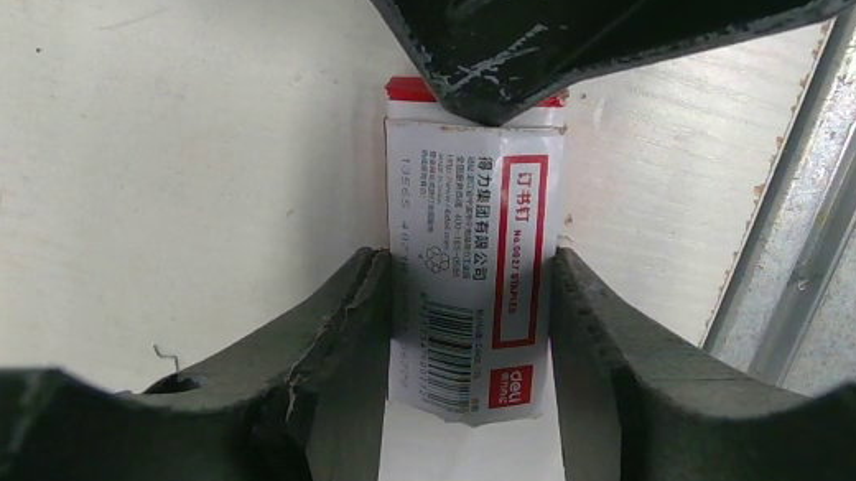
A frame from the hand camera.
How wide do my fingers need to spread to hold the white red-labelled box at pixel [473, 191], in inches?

Somewhere near 1.3 in.

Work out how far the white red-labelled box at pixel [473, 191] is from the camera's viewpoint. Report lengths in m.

Roughly 0.131 m.

